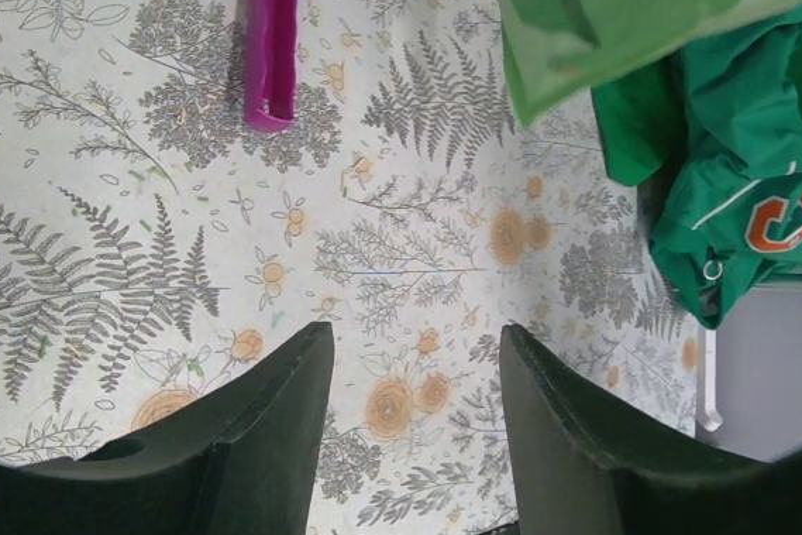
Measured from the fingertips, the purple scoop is 251 millimetres away.
